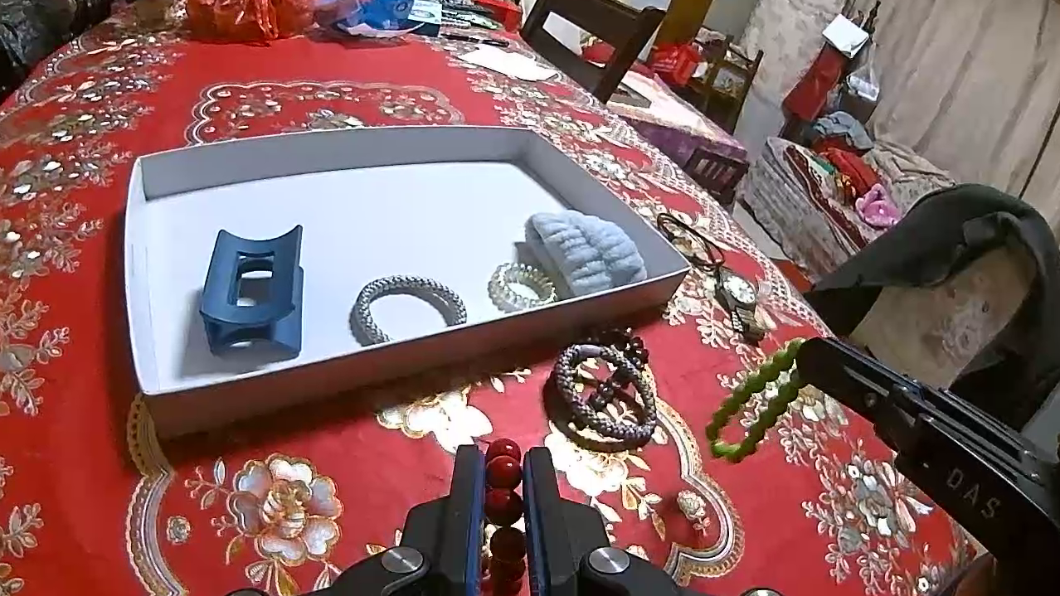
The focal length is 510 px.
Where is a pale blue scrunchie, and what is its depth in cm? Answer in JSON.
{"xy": [581, 250], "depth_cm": 30.8}
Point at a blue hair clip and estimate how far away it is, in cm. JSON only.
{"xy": [273, 318], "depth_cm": 21.5}
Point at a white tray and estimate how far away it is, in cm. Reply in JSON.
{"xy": [439, 202], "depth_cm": 36.8}
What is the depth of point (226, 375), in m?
0.216
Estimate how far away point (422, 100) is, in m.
0.519
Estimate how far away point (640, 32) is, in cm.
73.4
